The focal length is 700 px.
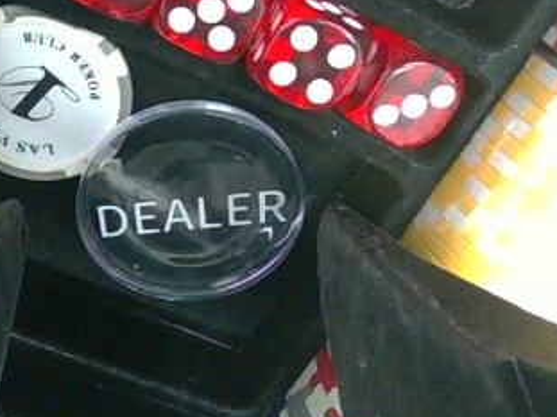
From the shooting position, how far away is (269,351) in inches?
6.75

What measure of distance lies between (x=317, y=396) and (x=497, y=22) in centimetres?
8.4

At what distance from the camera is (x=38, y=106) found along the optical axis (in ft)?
0.460

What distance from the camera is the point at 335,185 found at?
0.160 meters

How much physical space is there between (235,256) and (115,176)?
34mm

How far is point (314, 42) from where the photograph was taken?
0.122 meters

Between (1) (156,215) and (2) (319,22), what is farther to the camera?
(1) (156,215)

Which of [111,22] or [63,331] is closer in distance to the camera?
[111,22]

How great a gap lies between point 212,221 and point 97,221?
1.00 inches

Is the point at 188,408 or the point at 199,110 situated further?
the point at 188,408

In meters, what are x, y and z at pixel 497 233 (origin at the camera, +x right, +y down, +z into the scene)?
(0.038, 0.004, 0.131)

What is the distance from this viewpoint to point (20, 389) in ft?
0.482

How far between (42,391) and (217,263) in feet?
0.155

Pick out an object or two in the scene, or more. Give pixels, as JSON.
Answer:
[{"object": "clear dealer button", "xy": [188, 199]}]

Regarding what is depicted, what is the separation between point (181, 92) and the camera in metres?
0.144

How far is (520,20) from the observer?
130 millimetres

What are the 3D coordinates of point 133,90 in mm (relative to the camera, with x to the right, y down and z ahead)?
(-30, -25, 144)

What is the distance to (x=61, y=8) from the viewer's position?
0.120 metres
